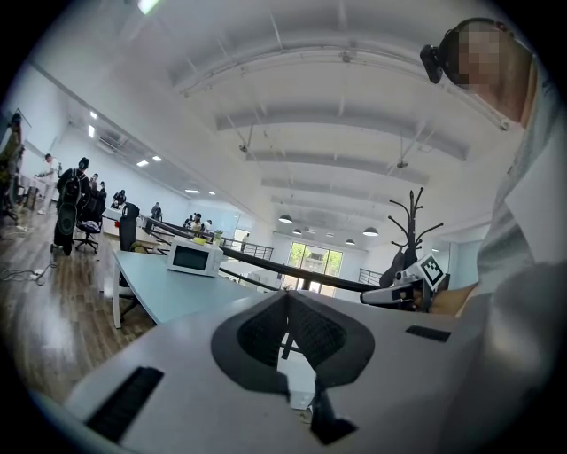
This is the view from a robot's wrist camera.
### Along the camera's optical axis, how much farther is point (361, 209) than point (289, 103)? (Unit: metres) Digits only.
3.33

### Let me check the distance from point (347, 152) to point (361, 209). (Unit: metres) Digits only.
3.12

### Give me the range from the camera to point (234, 148). (Unit: metres) Digits only.
3.50

### How far off is point (273, 237) from point (214, 212)? (Unit: metres) Digits only.
3.25

### How much distance separates the camera from point (273, 237)? (Unit: metres) Digits only.
7.02

### At what distance from the camera does point (219, 209) appear? (Unit: metres) Digits only.
6.21

